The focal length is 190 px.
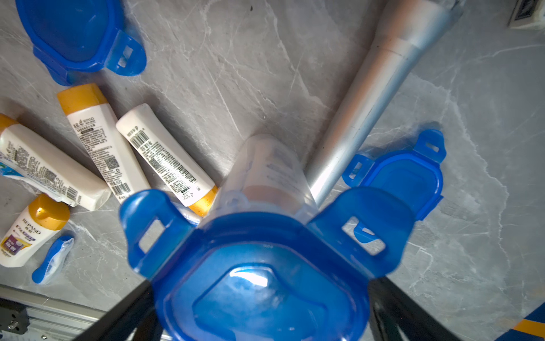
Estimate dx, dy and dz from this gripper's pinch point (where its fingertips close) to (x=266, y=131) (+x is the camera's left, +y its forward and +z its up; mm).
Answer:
(0, 104, 85)

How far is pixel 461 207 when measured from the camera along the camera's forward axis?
225 mm

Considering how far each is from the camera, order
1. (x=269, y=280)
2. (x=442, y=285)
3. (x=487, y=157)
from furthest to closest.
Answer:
1. (x=442, y=285)
2. (x=487, y=157)
3. (x=269, y=280)

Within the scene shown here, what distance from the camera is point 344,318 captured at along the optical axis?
7.2 cm

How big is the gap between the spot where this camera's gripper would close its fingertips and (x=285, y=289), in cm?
3.0

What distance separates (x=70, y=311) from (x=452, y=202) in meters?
0.594

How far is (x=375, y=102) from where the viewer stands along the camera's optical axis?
15.4 centimetres

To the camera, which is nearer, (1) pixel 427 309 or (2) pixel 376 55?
(2) pixel 376 55

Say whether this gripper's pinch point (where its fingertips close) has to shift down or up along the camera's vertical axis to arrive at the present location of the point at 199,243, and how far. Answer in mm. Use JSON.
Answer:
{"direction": "up", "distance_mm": 27}

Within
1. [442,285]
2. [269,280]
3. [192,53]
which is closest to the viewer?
[269,280]

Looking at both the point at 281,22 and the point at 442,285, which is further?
the point at 442,285

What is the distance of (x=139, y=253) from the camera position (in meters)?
0.072

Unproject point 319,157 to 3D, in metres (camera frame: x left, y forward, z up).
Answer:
(-0.051, 0.183, 0.008)

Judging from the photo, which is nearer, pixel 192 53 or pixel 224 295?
pixel 224 295

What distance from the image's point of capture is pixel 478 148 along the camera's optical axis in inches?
7.83

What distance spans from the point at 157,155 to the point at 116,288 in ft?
0.834

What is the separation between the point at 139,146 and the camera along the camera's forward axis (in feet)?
0.594

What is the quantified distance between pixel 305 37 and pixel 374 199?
15.5 cm

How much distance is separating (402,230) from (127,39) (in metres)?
0.230

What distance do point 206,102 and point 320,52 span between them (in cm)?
11.6

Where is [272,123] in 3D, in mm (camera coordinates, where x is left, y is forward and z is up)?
(-6, 196, 41)

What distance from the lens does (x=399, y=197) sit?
0.683ft

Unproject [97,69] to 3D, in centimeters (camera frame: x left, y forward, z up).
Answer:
(15.4, 17.4, 8.2)

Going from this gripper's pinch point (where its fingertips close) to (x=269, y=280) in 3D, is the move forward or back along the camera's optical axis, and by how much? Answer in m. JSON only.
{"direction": "back", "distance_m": 0.029}

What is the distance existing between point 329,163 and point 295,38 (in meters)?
0.109

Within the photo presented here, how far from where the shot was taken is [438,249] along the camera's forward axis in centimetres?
24.9

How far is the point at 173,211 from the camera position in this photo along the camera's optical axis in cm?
7.1
